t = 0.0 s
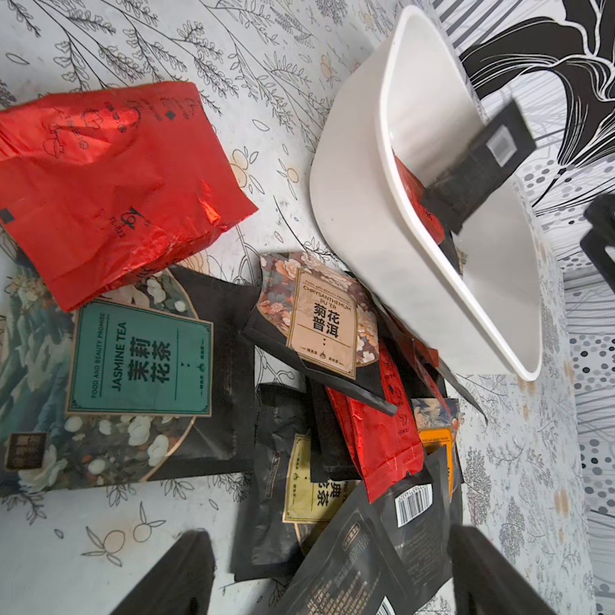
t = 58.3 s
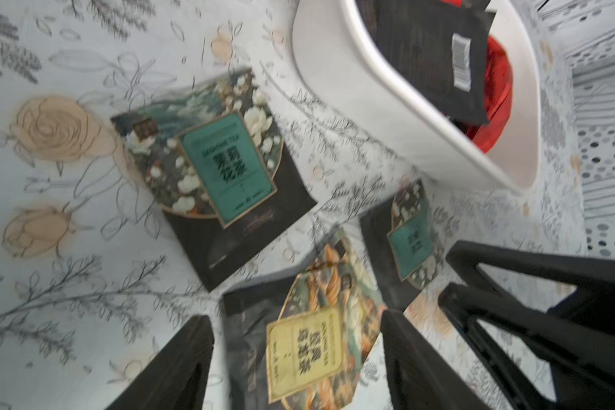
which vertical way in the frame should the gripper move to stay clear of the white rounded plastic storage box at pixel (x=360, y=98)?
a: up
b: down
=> b
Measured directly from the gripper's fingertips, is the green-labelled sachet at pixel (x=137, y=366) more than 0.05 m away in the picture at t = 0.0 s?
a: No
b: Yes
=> b
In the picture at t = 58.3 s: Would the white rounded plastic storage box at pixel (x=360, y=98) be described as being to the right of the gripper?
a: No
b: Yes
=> b
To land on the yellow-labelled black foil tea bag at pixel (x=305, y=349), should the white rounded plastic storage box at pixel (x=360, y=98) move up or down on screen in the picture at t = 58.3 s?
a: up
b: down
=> b
